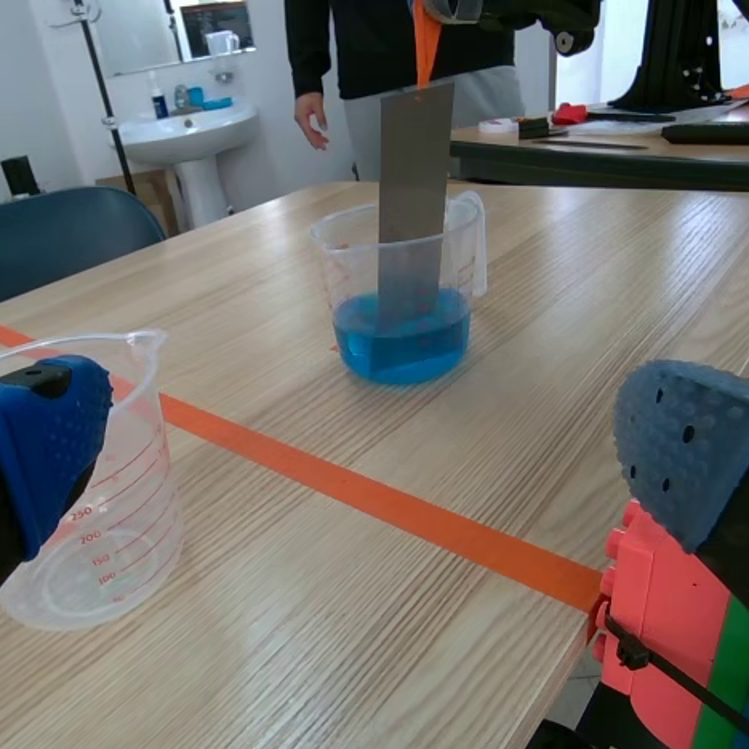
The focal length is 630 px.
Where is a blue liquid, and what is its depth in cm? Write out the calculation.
Pixel: (416, 351)
Edges: (337, 343), (468, 332)
Apparent span = √((468 − 337)² + (343 − 332)²) = 131 px
Physical span ≈ 7.4 cm
Depth = focal length × physical span / apparent span = 630 × 7.4 / 131 = 35.6 cm
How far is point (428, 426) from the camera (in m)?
0.319
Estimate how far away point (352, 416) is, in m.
0.337
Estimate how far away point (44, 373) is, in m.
0.095
